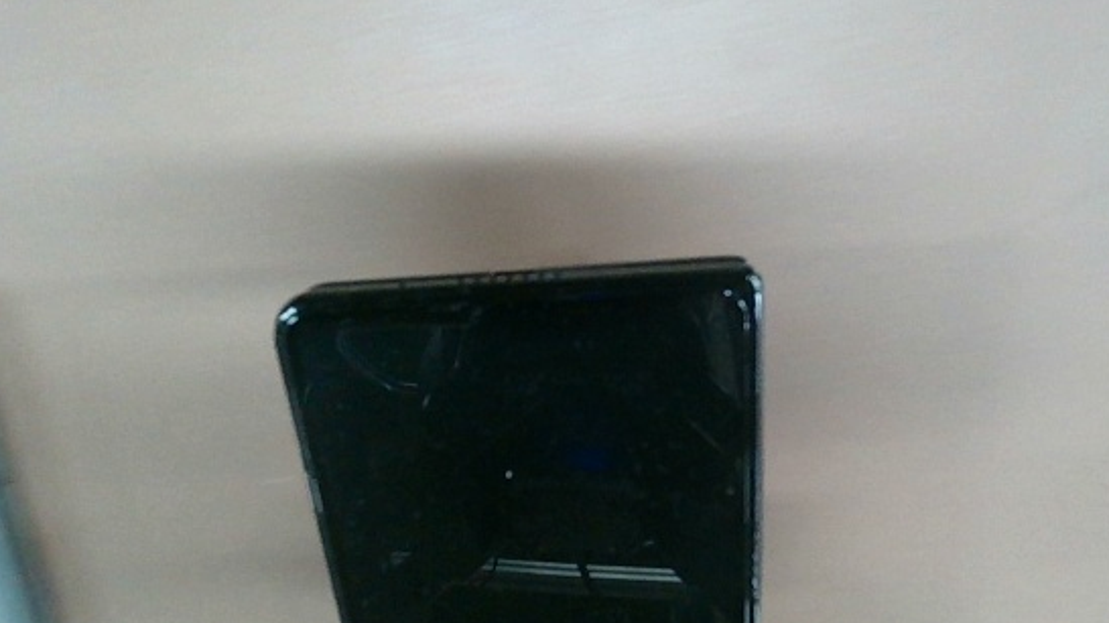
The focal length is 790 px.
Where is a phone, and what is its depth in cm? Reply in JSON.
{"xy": [531, 441], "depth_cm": 11.8}
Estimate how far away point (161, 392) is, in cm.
19.6
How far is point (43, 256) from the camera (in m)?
0.184
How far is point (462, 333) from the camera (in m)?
0.113
